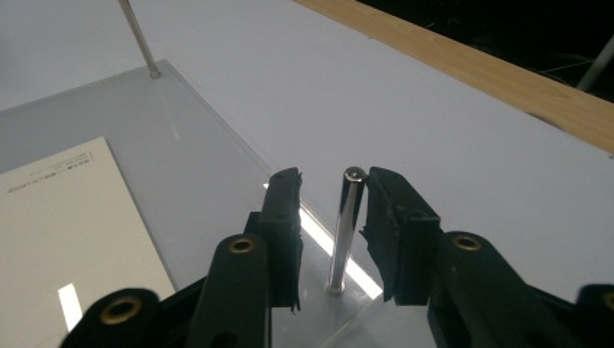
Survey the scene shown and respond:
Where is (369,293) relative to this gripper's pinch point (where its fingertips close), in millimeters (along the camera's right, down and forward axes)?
(18, 41, 18)

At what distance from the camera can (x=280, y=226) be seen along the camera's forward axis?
7.2 cm

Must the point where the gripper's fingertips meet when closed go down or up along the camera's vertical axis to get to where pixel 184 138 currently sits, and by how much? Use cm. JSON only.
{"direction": "up", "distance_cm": 3.1}

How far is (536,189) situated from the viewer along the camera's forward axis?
16.8cm

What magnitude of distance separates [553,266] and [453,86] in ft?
0.48

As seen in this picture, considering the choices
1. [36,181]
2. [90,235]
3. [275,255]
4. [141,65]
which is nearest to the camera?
[275,255]

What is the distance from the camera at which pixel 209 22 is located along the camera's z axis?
0.32 meters

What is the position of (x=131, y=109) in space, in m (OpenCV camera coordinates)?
(-0.122, -0.046, 0.219)

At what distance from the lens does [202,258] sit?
141 millimetres

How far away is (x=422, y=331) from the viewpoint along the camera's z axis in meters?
0.12

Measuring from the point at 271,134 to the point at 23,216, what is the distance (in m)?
0.14

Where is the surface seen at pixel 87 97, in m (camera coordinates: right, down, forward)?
(-0.161, -0.057, 0.230)

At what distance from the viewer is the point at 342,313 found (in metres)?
0.12

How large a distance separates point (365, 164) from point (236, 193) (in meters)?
0.07

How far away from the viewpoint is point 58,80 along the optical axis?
24.8 cm

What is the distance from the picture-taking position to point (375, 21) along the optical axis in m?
0.36

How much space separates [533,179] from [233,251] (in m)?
0.18

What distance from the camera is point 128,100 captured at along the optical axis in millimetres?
226

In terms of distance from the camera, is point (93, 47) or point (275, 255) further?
point (93, 47)

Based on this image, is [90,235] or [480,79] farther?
[480,79]

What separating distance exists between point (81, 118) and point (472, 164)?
0.830 ft

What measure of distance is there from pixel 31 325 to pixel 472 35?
2.04 meters

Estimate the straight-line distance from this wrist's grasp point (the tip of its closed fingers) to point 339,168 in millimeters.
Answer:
69

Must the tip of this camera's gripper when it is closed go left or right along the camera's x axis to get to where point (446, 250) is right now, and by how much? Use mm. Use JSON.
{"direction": "right", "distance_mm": 21}

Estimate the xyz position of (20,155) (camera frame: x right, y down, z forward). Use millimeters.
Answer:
(-171, -12, 187)

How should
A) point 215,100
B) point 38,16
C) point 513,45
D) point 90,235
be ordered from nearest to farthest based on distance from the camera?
point 90,235 < point 215,100 < point 38,16 < point 513,45

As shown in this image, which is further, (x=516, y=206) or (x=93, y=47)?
(x=93, y=47)
